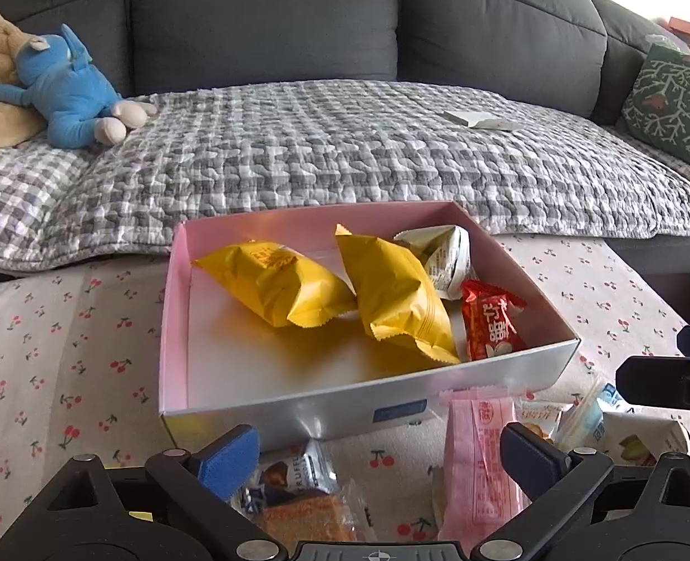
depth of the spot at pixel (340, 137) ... 0.440 m
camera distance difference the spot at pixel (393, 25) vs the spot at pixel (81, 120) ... 0.273 m
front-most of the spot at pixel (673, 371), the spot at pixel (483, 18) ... The spot at pixel (673, 371)
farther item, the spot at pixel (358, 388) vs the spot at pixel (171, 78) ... The spot at pixel (171, 78)
